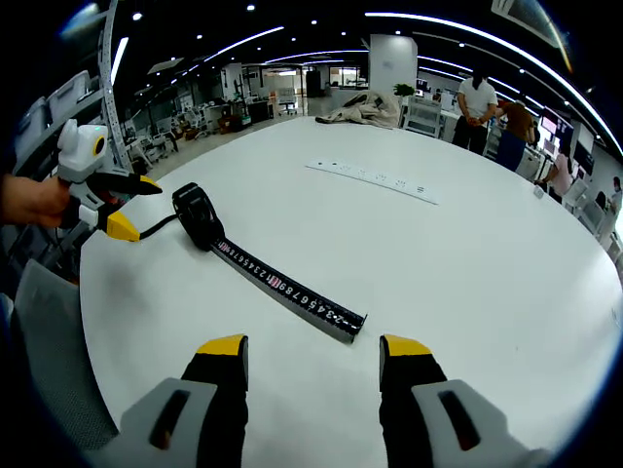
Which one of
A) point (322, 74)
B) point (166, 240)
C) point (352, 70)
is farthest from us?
point (322, 74)

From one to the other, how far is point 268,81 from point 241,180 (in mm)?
6081

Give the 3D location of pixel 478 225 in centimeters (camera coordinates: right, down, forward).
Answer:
(29.7, -2.8, 28.9)

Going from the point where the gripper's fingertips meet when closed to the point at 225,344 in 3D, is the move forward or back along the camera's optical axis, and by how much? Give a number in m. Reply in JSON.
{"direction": "back", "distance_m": 0.039}

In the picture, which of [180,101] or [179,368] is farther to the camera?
[180,101]

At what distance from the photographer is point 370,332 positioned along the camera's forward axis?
182mm

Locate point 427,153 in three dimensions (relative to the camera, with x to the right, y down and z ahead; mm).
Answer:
(357, -277, 542)

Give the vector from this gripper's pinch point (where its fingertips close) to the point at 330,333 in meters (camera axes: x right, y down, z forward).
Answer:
(0.010, 0.027, 0.057)

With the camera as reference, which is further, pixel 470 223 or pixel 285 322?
pixel 470 223

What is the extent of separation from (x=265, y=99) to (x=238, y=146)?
5.280 metres

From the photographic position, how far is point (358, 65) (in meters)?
4.187

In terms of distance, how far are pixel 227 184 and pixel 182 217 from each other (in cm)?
18.3

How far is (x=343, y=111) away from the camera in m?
0.886

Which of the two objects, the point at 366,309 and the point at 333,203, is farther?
the point at 333,203

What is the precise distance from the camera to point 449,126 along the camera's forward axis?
2014mm

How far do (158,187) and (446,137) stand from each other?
9.930 ft

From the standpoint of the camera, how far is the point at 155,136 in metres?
3.169

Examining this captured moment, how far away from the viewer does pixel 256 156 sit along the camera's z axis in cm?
53.2

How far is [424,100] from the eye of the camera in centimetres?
209.6

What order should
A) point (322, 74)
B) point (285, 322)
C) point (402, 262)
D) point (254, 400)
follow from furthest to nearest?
point (322, 74), point (402, 262), point (285, 322), point (254, 400)

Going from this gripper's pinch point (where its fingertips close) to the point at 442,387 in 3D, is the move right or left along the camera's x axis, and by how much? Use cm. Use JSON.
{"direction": "right", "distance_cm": 4.1}

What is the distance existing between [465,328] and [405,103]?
129.64 inches

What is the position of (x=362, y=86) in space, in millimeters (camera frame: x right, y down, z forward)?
(1318, -4308, 4465)

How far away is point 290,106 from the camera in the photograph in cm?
490.6

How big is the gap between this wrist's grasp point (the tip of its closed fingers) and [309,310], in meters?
0.068

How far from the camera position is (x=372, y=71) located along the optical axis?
383.5 centimetres

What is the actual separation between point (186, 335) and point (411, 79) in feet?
19.151
